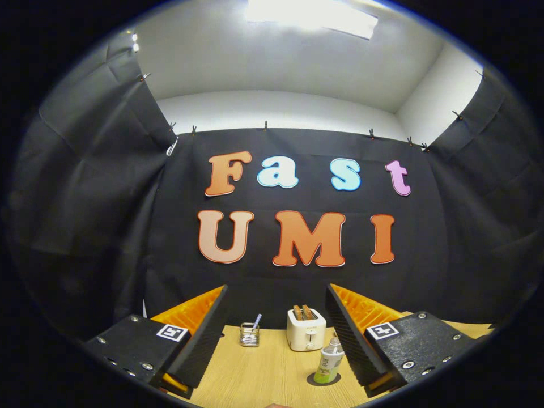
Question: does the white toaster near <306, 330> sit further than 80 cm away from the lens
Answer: No.

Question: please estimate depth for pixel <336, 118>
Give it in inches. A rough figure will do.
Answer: 91 in.

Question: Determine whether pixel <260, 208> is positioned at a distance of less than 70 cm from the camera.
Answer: No.

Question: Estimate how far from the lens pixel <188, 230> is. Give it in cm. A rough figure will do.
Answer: 89 cm.

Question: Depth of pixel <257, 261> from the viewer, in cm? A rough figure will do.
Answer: 80 cm.

